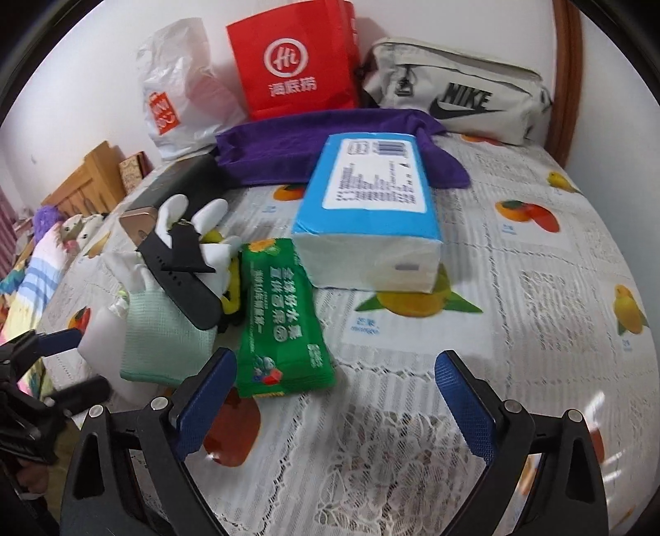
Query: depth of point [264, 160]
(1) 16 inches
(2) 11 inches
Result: (2) 11 inches
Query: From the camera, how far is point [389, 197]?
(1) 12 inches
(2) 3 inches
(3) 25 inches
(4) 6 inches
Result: (4) 6 inches
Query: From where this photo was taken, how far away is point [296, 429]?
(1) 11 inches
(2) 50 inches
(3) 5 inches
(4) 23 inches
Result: (3) 5 inches
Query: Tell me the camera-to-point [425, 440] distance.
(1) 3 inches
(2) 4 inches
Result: (2) 4 inches
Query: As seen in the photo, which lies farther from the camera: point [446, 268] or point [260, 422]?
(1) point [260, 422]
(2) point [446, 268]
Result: (2) point [446, 268]
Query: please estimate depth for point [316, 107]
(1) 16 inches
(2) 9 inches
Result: (1) 16 inches
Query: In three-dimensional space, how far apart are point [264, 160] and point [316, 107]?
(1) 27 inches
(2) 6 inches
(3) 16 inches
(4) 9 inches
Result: (4) 9 inches
